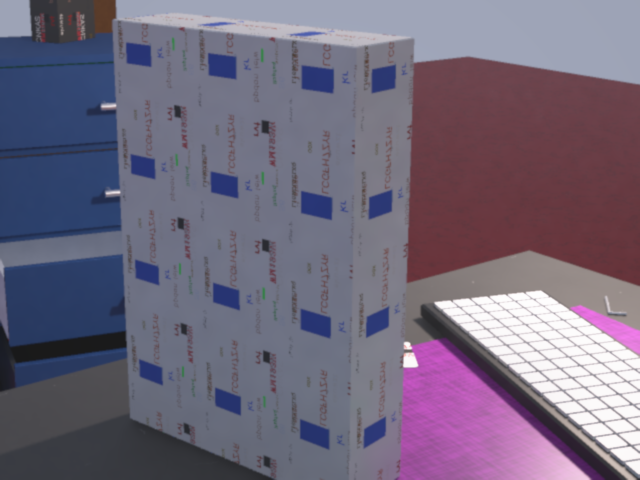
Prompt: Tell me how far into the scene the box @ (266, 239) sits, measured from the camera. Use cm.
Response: About 72.4 centimetres.

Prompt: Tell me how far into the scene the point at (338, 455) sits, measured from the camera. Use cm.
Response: About 72.8 centimetres.

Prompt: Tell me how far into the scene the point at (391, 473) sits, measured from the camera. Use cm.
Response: About 76.7 centimetres.

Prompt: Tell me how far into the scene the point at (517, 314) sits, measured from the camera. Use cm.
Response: About 103.1 centimetres.

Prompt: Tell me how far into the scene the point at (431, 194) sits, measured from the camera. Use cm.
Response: About 385.3 centimetres.

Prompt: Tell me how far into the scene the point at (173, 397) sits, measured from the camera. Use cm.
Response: About 81.9 centimetres.

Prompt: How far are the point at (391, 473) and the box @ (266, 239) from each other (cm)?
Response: About 18.3 centimetres.

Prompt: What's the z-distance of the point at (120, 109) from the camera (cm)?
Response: About 78.5 centimetres.

